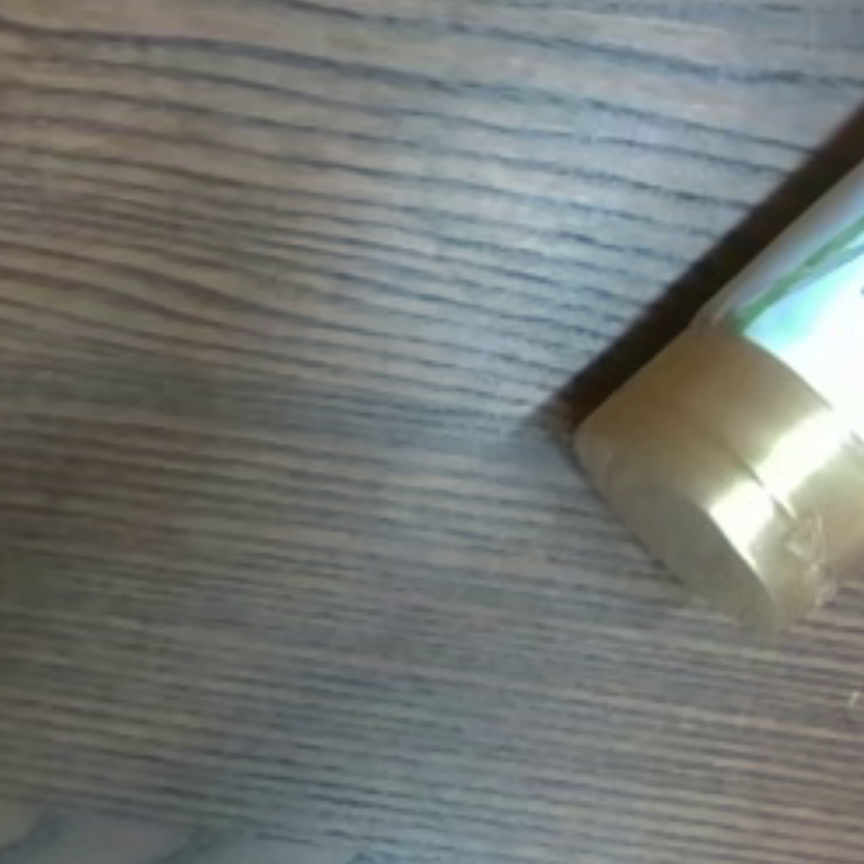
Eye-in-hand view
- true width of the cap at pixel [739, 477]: 4.5 centimeters
